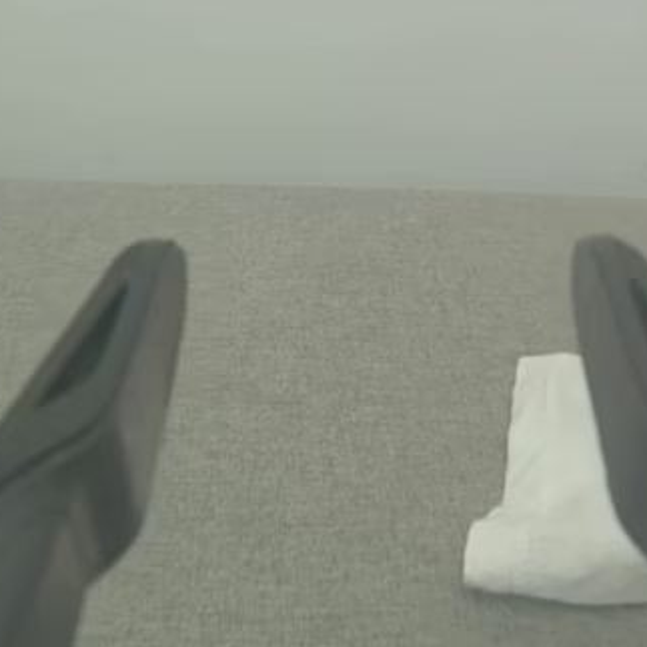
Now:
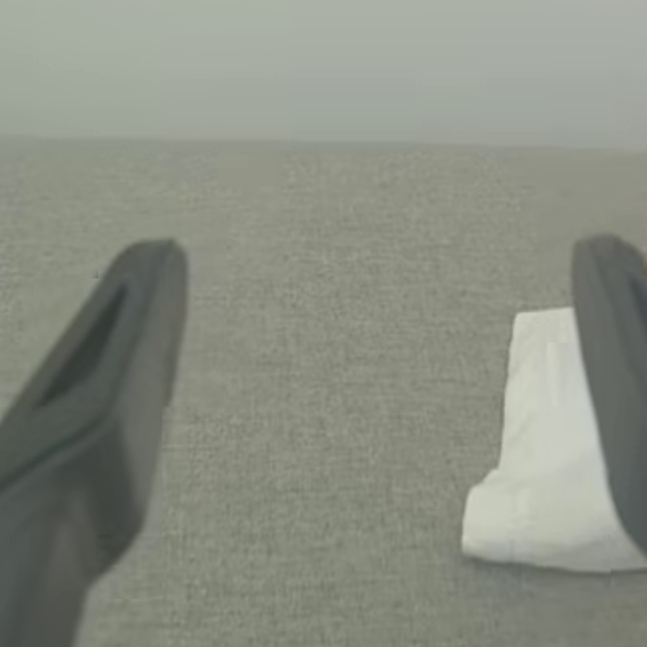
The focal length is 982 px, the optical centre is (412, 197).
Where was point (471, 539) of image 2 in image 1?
[472, 572]
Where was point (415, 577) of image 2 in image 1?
[418, 609]
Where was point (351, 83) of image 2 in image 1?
[364, 130]
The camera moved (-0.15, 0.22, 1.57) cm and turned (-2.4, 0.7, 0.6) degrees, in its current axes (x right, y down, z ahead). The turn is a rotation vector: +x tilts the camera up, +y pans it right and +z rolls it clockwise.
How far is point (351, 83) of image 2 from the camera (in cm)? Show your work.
Same point in image 1: (364, 130)
Lens distortion: small
With the camera's turn undone = (364, 130) rotated by (2.4, -0.7, -0.6) degrees = (351, 89)
Parallax in y = 89 - 83 = 6 px, too small to triangulate
Depth ~ 63.0 cm
